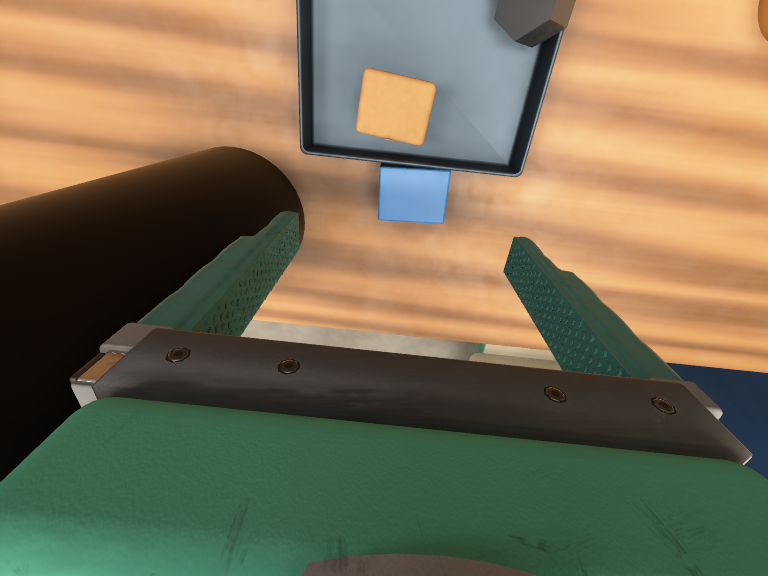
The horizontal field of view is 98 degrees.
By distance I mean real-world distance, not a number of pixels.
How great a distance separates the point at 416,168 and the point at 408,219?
0.134 ft

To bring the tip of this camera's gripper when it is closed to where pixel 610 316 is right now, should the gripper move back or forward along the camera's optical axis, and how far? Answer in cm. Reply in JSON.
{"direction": "back", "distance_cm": 7.9}

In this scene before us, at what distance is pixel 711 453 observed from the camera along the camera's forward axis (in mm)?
65

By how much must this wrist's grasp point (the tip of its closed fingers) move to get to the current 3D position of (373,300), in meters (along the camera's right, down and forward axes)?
(-0.023, 0.041, 0.146)

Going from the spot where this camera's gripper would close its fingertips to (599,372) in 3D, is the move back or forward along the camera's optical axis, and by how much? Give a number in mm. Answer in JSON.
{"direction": "back", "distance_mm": 94}

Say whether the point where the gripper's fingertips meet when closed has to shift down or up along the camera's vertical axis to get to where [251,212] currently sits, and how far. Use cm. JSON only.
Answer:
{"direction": "up", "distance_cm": 2.1}

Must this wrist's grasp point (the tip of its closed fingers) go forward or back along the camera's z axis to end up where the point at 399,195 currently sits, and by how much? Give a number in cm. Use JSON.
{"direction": "forward", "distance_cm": 6.4}

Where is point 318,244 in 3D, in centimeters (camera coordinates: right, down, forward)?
(-6.3, -4.2, 32.3)

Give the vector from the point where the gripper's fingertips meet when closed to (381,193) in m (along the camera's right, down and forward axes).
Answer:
(-0.014, -0.049, 0.064)

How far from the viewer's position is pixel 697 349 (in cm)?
36.6

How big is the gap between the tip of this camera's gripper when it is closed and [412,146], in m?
0.111

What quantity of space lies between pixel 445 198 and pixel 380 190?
0.173 ft

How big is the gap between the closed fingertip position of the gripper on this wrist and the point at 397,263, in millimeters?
123

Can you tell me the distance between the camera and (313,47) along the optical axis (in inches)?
9.56

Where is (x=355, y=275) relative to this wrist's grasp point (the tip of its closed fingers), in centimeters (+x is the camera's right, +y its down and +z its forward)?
(-4.1, 1.5, 13.2)

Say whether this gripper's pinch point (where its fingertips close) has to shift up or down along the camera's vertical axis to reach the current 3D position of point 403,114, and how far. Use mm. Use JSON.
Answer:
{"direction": "up", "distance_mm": 91}

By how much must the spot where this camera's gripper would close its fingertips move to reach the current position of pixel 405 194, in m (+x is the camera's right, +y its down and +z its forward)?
(0.005, -0.048, 0.064)

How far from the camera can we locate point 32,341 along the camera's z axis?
0.092 meters

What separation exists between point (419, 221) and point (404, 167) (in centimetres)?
4.5

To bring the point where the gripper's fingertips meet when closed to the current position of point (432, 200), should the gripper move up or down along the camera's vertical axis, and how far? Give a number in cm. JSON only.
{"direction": "up", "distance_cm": 4.3}
